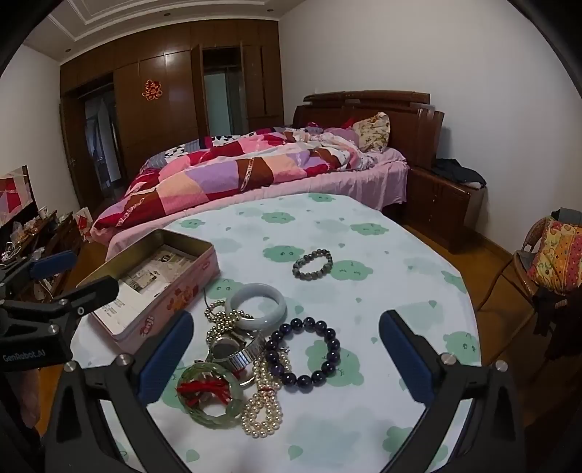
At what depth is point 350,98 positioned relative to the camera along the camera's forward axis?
1846 millimetres

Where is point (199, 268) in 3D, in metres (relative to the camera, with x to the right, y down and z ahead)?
(-0.116, 0.027, 0.289)

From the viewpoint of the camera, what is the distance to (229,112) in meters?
3.458

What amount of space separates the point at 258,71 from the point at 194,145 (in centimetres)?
197.8

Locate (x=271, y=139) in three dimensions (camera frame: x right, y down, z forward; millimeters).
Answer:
(-86, -741, 1396)

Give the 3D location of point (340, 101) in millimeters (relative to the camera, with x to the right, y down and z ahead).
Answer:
(608, -1595, 1982)

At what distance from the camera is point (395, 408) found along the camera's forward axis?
0.462 ft

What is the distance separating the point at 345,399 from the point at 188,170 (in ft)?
3.636

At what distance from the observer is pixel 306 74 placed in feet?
7.836

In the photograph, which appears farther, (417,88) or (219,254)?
(417,88)

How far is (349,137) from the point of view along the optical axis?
1.520 metres

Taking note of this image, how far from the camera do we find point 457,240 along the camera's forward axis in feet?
3.836

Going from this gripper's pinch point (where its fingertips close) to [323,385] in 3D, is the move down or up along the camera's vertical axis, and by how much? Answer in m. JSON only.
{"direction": "down", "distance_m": 0.091}

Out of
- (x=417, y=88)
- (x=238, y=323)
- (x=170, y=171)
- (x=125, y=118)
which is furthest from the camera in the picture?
(x=125, y=118)

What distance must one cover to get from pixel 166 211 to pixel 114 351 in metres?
0.795

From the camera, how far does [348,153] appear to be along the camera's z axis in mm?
1271

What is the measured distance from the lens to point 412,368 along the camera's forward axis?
0.068 m

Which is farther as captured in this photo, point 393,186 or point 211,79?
point 211,79

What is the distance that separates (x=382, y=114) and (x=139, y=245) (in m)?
1.853

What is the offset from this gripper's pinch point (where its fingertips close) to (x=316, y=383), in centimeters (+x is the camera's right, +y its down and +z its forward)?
(2.9, 9.0, 5.1)

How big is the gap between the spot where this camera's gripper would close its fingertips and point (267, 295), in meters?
0.159

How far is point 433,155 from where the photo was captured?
1267 mm

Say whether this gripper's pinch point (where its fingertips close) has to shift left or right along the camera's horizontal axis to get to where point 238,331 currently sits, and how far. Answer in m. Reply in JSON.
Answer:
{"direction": "left", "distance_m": 0.049}

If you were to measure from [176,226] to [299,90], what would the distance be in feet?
10.539

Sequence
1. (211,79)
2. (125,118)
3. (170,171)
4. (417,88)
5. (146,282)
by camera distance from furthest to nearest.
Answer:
1. (211,79)
2. (125,118)
3. (417,88)
4. (170,171)
5. (146,282)

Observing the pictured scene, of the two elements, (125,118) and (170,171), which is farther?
(125,118)

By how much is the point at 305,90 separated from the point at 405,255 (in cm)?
316.6
